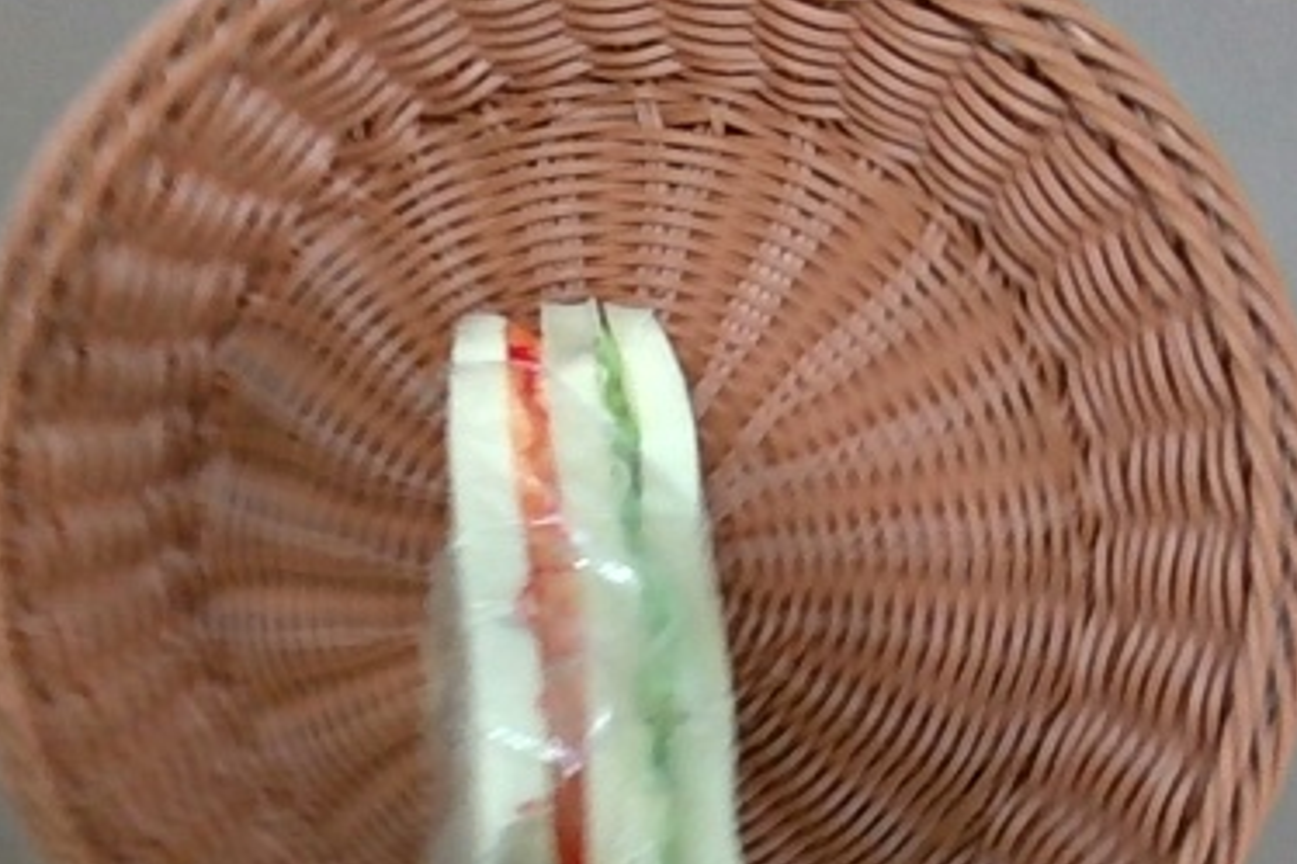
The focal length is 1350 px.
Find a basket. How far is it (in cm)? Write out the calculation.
Location: (1090, 525)
Edge pixels: (40, 845), (1234, 187)
Size in the image = sqrt((1234 - 40)^2 + (845 - 187)^2) = 1363 px
True size: about 28.9 cm
Distance from the camera = focal length * true size / size in the image = 1350 * 28.9 / 1363 = 28.6 cm
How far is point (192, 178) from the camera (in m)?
0.29
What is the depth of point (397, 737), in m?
0.33
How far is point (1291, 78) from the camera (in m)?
0.30
